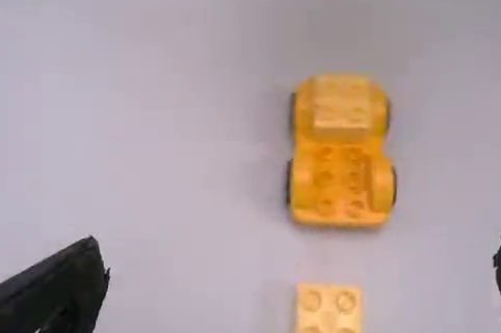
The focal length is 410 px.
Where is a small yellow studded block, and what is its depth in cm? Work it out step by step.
Pixel: (330, 313)
Opposite edges: (295, 319), (362, 319)
Size in pixels = 362 - 295 = 67 px
True size ≈ 3.2 cm
Depth = focal length × true size / size in pixels = 410 × 3.2 / 67 = 19.6 cm
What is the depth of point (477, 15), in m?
0.33
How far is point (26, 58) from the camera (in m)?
0.30
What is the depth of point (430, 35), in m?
0.32
